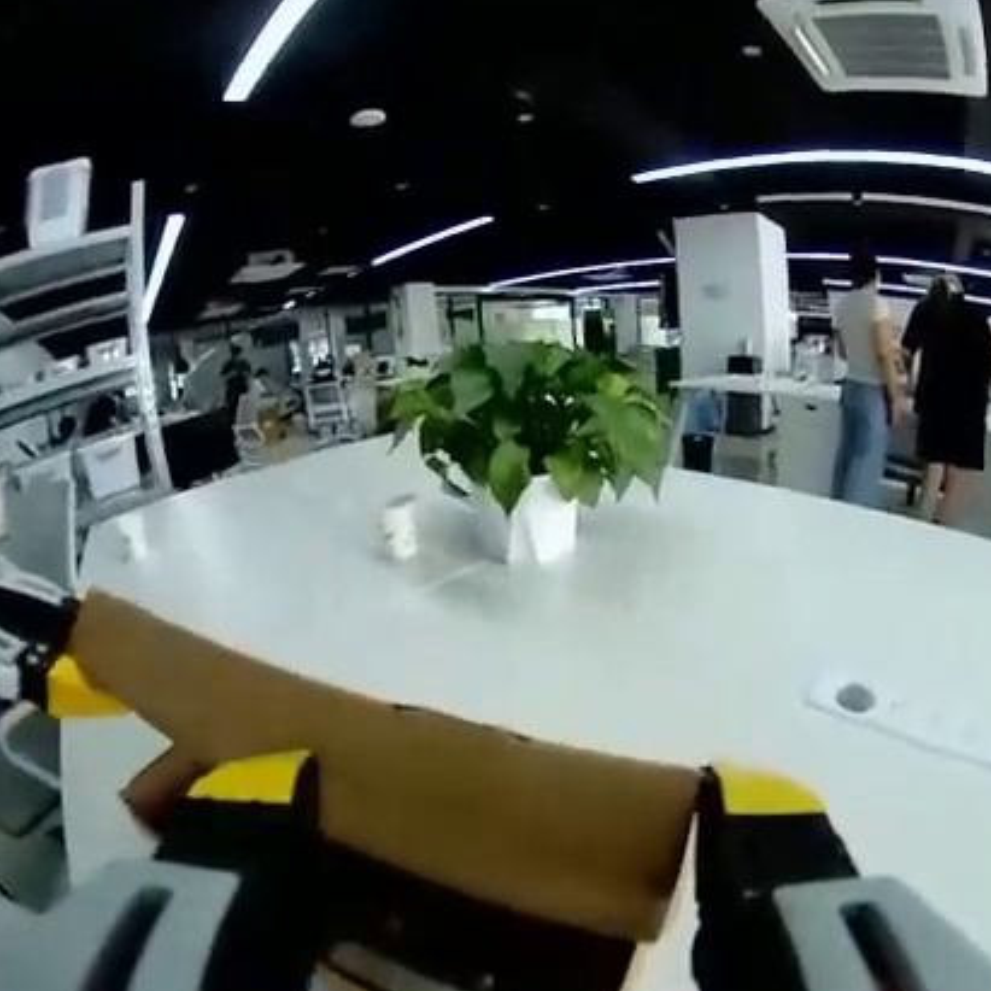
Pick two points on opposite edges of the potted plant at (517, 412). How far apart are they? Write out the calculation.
True size ≈ 22.5 cm
Opposite edges: (472, 346), (580, 503)
Size in the image = sqrt((580 - 472)^2 + (503 - 346)^2) = 191 px
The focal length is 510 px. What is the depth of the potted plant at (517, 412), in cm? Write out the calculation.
Depth = focal length * true size / size in the image = 510 * 22.5 / 191 = 60.1 cm
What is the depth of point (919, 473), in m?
2.118
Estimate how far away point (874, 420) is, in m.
2.019
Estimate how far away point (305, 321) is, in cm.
565.9
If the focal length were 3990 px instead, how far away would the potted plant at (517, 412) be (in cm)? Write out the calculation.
Depth = focal length * true size / size in the image = 3990 * 22.5 / 191 = 470.0 cm
